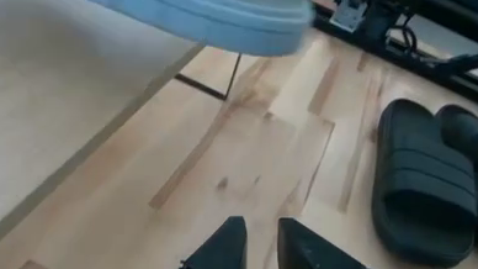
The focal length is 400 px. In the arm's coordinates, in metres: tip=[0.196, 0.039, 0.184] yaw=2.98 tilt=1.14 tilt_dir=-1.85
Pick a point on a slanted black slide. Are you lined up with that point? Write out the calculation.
Slanted black slide: pixel (424, 205)
Where the gripper would land, going straight down: below the picture
Error right in the picture ≈ 0.254 m
Error up in the picture ≈ 0.203 m
Picture right, in the arm's axes = (cos(yaw), sin(yaw)) = (cos(2.98), sin(2.98)) = (-0.987, 0.161)
Picture up, in the arm's axes = (-sin(yaw), cos(yaw)) = (-0.161, -0.987)
Move = error right * picture right + error up * picture up = 0.254 * (-0.987, 0.161) + 0.203 * (-0.161, -0.987) = (-0.283, -0.159) m
Goal = tip + move = (0.196, 0.039) + (-0.283, -0.159) = (-0.087, -0.120) m
Length of the move = sqrt((-0.283)^2 + (-0.159)^2) = 0.325 m
Lined up (within 0.02 m)? 0.325 >= 0.02, so no
